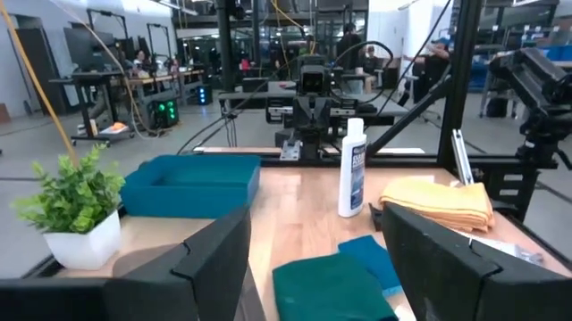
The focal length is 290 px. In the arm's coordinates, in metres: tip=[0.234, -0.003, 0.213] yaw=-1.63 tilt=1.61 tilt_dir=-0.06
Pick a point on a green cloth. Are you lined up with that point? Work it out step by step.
Green cloth: at (331, 285)
Going straight down, the gripper lands: below the picture
Offset right in the picture ≈ 0.040 m
Offset up in the picture ≈ 0.188 m
Picture right, in the arm's axes = (cos(yaw), sin(yaw)) = (cos(-1.63), sin(-1.63)) = (-0.059, -0.998)
Picture up, in the arm's axes = (-sin(yaw), cos(yaw)) = (0.998, -0.059)
Move = offset right * picture right + offset up * picture up = 0.040 * (-0.059, -0.998) + 0.188 * (0.998, -0.059) = (0.185, -0.051) m
Target = tip + move = (0.234, -0.003) + (0.185, -0.051) = (0.419, -0.054) m
Length of the move = sqrt(0.185^2 + (-0.051)^2) = 0.192 m
Lined up (within 0.02 m)? 0.192 >= 0.02, so no
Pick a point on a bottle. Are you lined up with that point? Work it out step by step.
Bottle: at (352, 169)
Going straight down, the gripper lands: below the picture
Offset right in the picture ≈ 0.102 m
Offset up in the picture ≈ 0.384 m
Picture right, in the arm's axes = (cos(yaw), sin(yaw)) = (cos(-1.63), sin(-1.63)) = (-0.059, -0.998)
Picture up, in the arm's axes = (-sin(yaw), cos(yaw)) = (0.998, -0.059)
Move = offset right * picture right + offset up * picture up = 0.102 * (-0.059, -0.998) + 0.384 * (0.998, -0.059) = (0.377, -0.124) m
Target = tip + move = (0.234, -0.003) + (0.377, -0.124) = (0.611, -0.127) m
Length of the move = sqrt(0.377^2 + (-0.124)^2) = 0.397 m
Lined up (within 0.02 m)? 0.397 >= 0.02, so no
